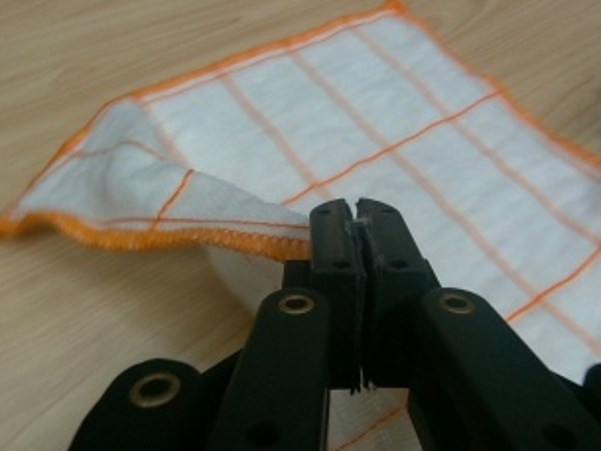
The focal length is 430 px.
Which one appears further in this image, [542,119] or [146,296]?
[542,119]

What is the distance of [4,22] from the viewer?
0.244 m

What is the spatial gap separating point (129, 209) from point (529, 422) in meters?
0.149

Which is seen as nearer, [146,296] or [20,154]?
[146,296]

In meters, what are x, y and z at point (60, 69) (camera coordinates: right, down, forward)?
(-0.127, -0.082, 0.228)

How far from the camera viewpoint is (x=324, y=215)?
106mm

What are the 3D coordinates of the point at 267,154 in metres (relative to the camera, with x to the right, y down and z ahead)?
(-0.016, -0.034, 0.207)

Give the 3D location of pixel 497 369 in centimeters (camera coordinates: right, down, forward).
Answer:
(2.6, 1.9, 5.6)

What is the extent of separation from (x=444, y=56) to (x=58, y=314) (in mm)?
246

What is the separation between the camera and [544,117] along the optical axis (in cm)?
23.9

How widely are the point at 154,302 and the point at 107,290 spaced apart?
0.019m

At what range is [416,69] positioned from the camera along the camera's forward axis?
0.251 meters

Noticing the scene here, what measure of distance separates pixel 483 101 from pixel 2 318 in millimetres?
252

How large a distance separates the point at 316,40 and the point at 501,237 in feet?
0.520

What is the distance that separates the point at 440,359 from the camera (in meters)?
0.063

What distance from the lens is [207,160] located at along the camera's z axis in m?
0.202

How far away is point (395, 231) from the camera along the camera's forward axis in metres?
0.096

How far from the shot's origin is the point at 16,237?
0.174 metres

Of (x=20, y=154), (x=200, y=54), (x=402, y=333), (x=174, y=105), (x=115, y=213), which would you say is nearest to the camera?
(x=402, y=333)

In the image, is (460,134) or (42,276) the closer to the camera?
(42,276)

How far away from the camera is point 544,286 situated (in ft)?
0.590

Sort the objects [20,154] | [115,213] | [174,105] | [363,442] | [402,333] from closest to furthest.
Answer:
[402,333]
[363,442]
[115,213]
[20,154]
[174,105]

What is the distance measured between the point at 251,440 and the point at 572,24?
355 mm
